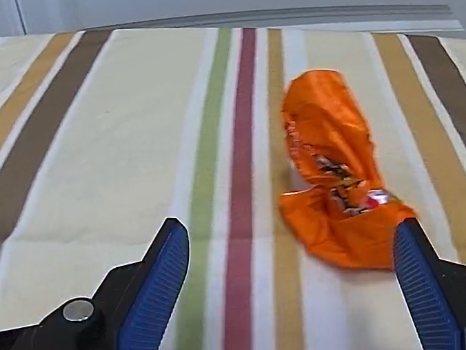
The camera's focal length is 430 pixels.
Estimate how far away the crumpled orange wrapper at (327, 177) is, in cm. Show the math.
Physical size ~ 8.5 cm
Edge pixels: (284, 94), (377, 271)
Size in the image = sqrt((377 - 284)**2 + (271 - 94)**2) = 200 px
Distance = focal length * physical size / size in the image = 430 * 8.5 / 200 = 18.3 cm
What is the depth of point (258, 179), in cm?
22.3
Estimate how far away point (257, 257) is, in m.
0.186
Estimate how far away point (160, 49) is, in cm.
32.4
